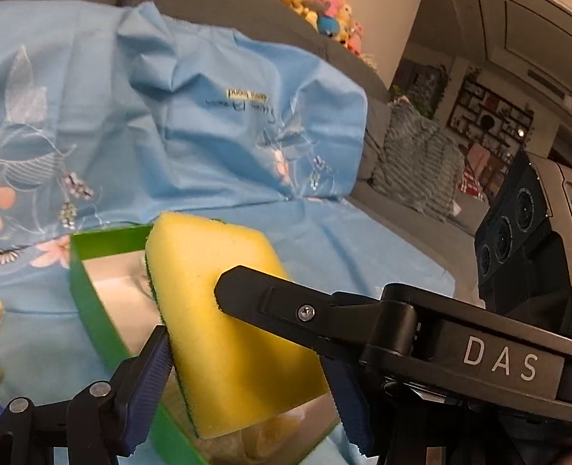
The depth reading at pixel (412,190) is 112.4 cm.
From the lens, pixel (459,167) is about 113.7 cm away.
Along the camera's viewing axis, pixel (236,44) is 56.5 cm out.
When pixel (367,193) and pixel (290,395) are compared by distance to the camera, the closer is pixel (290,395).
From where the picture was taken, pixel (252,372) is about 9.4 cm away.
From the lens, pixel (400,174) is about 114.0 cm away.
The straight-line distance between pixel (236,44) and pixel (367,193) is 68.3 cm.
